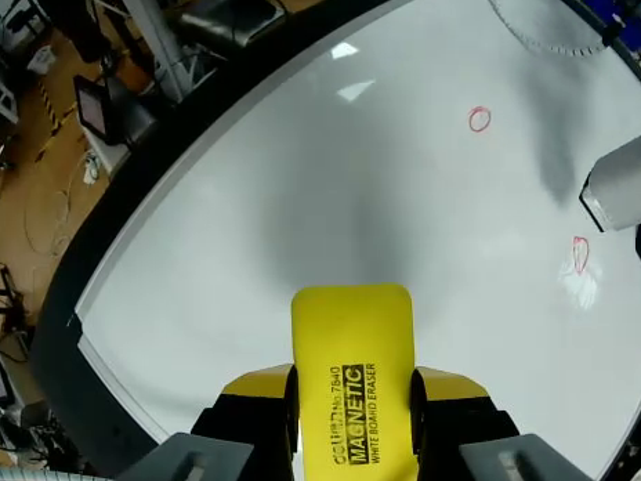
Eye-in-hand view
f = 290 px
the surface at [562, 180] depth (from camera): 20.0cm
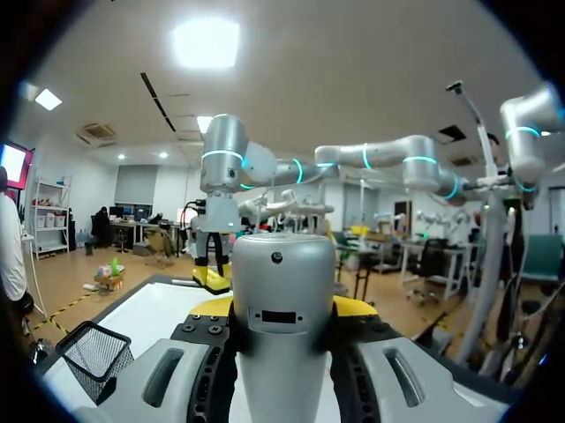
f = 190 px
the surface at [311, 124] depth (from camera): 286.3cm
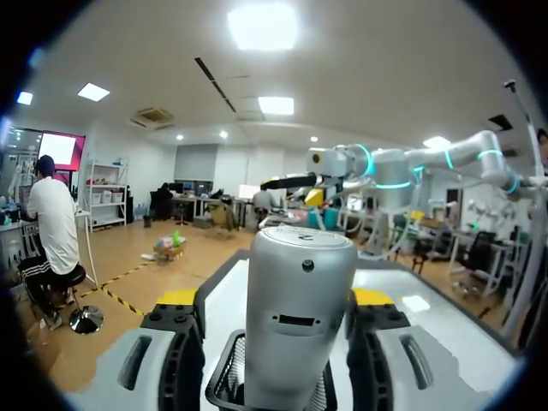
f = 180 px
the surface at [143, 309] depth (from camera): 102.3cm
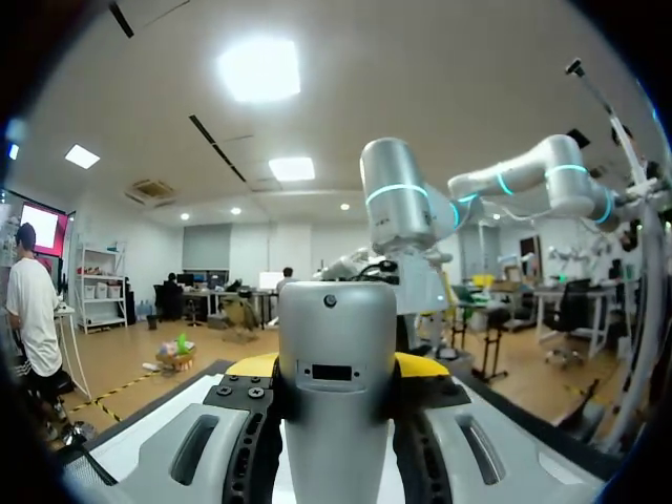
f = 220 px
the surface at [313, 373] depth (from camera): 7.4cm
